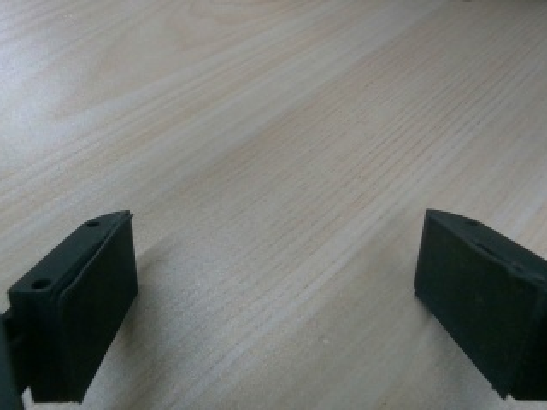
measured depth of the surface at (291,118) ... 13.7cm
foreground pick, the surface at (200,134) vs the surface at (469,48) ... The surface at (200,134)
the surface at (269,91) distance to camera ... 14.3cm
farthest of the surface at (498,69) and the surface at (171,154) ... The surface at (498,69)
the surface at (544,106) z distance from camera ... 14.9cm
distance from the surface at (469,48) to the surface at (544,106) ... 3.8cm
